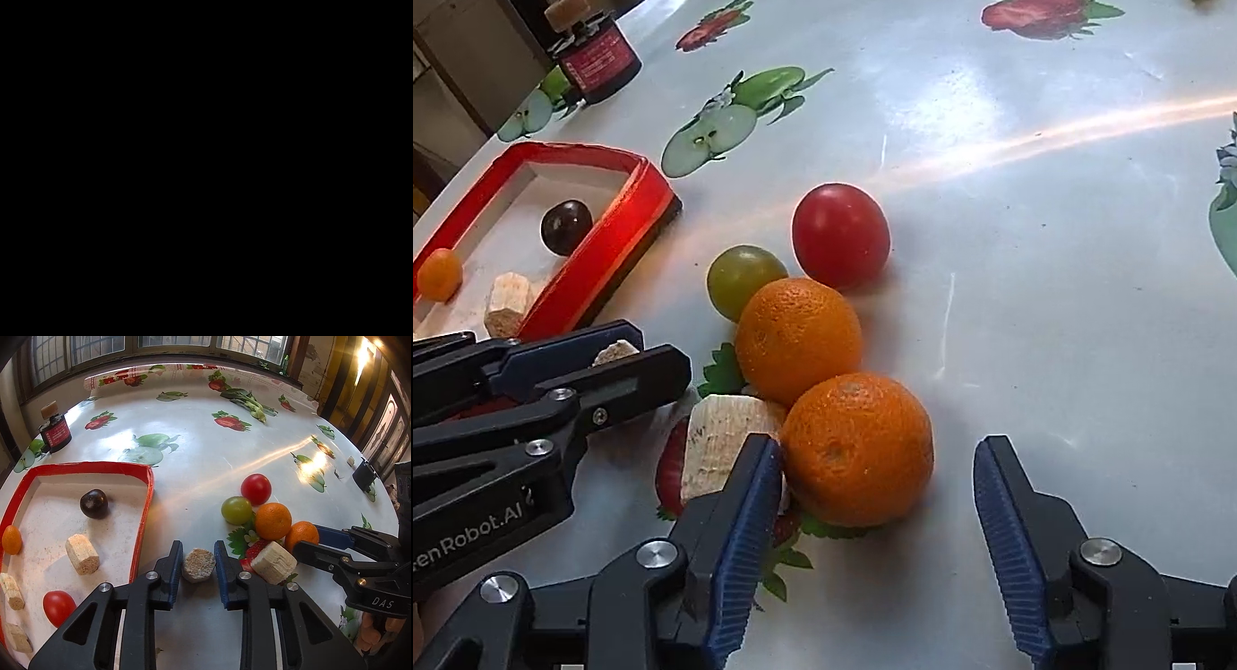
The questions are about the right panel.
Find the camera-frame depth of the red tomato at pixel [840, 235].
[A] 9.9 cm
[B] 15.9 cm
[B]
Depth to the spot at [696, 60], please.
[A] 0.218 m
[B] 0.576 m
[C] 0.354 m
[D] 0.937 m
[C]
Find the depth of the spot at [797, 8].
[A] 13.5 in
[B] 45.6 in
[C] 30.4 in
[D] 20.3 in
[A]
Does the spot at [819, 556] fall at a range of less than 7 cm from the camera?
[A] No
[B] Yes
[A]
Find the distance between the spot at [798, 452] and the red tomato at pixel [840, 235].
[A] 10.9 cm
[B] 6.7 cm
[B]
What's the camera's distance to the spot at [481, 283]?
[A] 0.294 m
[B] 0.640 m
[A]
